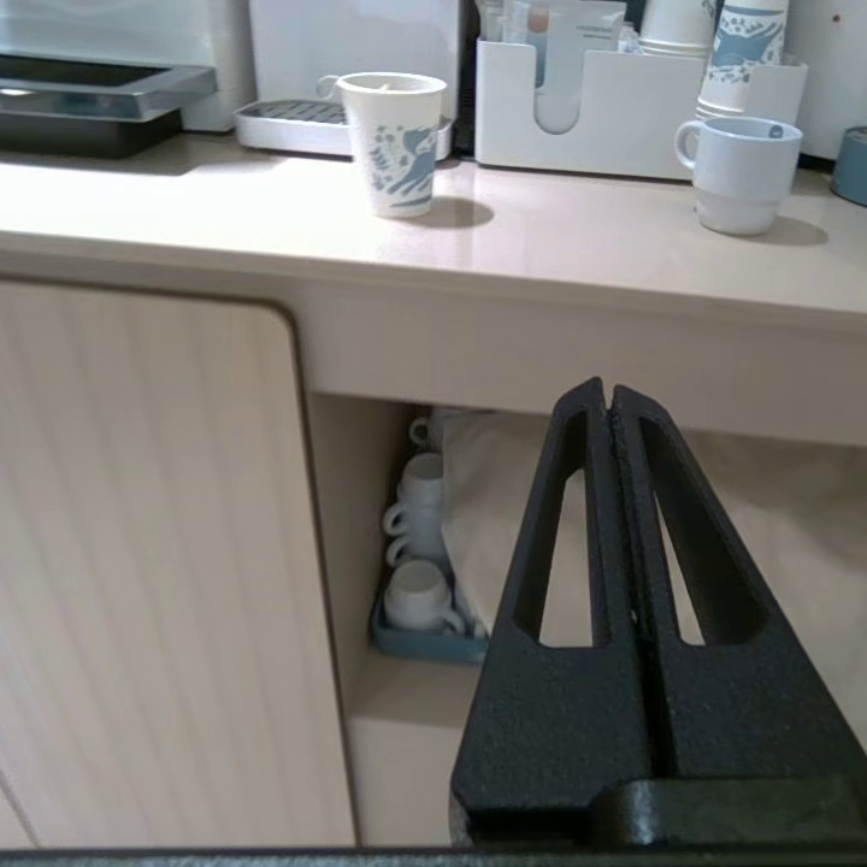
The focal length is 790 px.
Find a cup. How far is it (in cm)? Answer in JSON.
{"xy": [739, 164], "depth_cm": 56.8}
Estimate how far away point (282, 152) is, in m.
0.701
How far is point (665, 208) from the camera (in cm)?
64.4
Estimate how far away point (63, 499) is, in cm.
63.1
